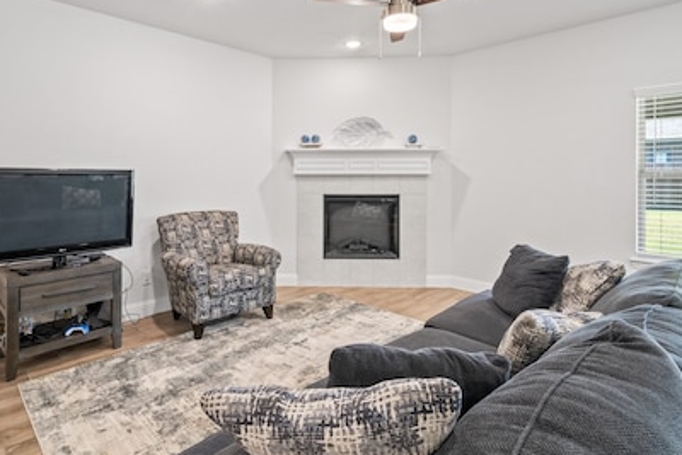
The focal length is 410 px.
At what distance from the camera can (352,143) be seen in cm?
475

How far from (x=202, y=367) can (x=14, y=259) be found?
1444 mm

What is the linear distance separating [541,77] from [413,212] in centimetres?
188

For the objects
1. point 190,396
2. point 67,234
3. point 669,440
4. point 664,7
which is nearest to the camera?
point 669,440

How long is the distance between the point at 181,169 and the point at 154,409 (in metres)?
2.30

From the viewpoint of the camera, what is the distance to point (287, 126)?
15.2 feet

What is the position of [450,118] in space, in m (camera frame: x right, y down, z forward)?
(1.24, -1.29, 4.70)

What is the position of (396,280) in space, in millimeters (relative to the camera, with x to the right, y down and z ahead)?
(592, 558, 4830)

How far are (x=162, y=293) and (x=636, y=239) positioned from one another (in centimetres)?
421

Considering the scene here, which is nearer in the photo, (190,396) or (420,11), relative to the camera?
(190,396)

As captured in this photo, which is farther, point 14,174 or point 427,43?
point 427,43

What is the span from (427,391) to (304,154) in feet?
13.1

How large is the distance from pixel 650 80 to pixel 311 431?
13.3 feet

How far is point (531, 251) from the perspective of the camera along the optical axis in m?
2.66

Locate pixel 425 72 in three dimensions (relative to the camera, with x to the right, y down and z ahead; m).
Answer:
(0.95, -1.83, 4.62)

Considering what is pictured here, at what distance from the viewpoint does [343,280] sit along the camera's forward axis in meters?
4.80

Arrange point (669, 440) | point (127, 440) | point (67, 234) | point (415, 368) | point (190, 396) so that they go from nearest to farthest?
point (669, 440)
point (415, 368)
point (127, 440)
point (190, 396)
point (67, 234)

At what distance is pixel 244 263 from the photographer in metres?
3.77

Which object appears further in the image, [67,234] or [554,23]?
[554,23]

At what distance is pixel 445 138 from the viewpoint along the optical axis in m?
4.74

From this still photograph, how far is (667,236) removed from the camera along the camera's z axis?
142 inches

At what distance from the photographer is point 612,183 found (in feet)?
12.4

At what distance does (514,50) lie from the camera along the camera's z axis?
4158 mm
